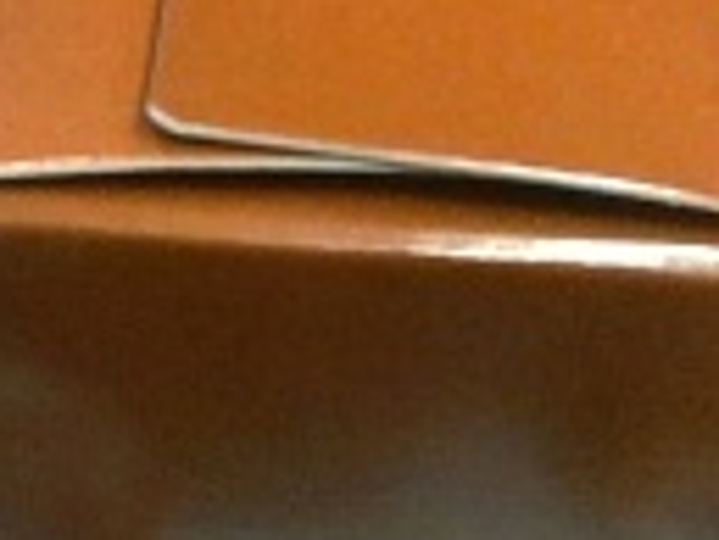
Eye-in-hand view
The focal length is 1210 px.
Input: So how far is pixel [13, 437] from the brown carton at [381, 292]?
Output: 2.3 cm.
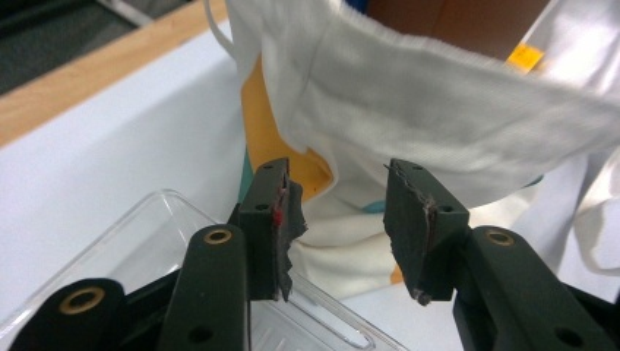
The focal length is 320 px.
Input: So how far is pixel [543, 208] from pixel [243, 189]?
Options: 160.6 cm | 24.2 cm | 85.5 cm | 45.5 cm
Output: 24.2 cm
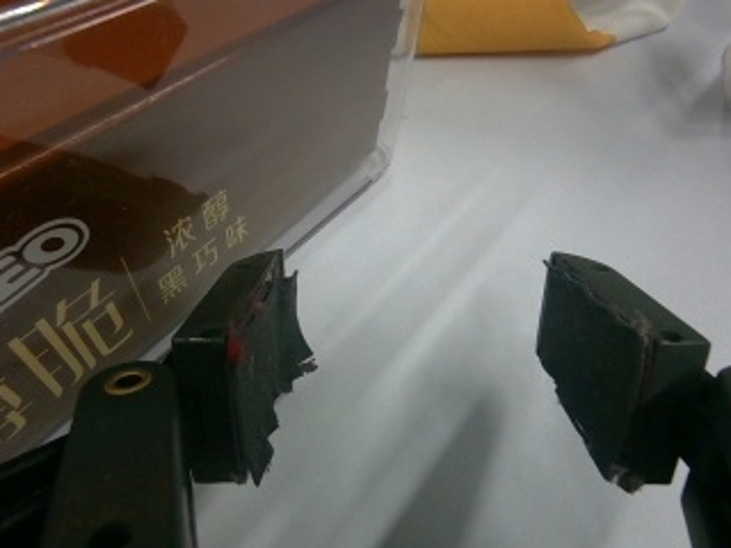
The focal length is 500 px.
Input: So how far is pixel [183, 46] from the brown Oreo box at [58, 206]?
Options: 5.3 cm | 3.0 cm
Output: 3.0 cm
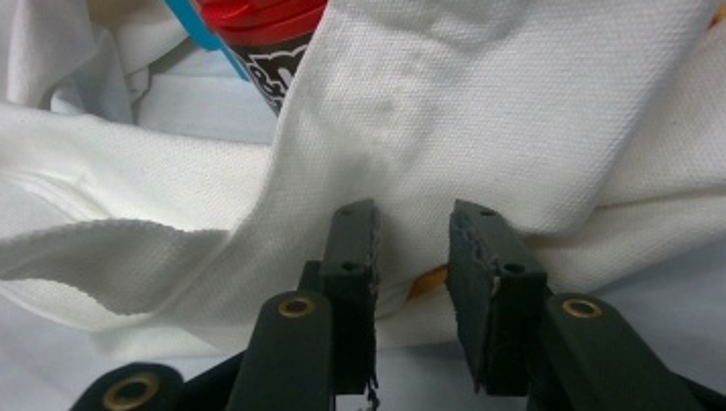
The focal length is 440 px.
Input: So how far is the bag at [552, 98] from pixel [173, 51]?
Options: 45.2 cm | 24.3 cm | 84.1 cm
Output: 24.3 cm
